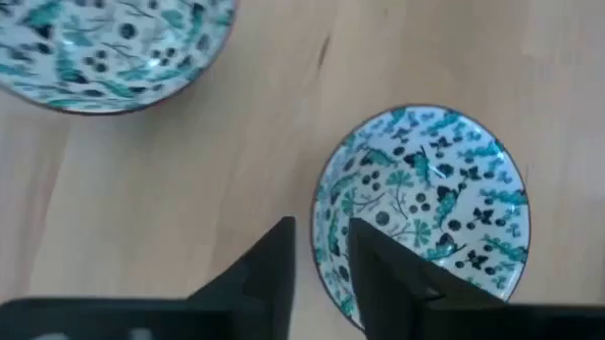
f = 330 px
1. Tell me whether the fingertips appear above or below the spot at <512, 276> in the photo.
above
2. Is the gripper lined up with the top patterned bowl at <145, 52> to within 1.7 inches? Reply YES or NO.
NO
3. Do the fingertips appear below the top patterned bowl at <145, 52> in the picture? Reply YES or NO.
YES
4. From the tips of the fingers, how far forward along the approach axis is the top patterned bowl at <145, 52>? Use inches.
3.5 inches
